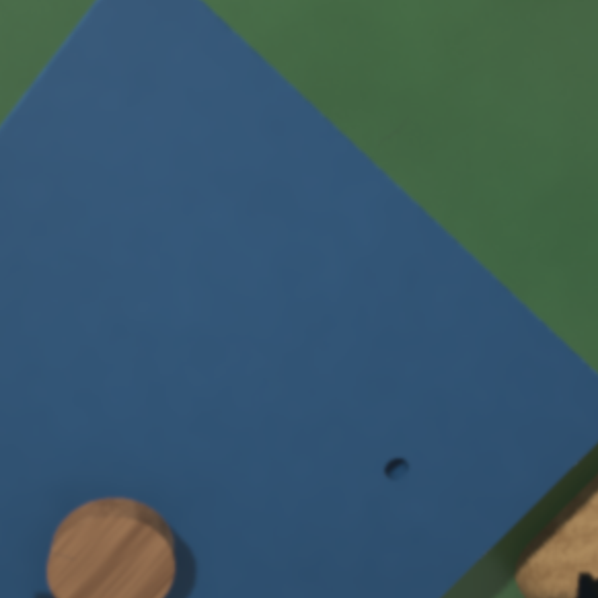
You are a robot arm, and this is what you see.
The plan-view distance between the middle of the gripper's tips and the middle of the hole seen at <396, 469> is 0.04 m.
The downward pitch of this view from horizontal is 69°.
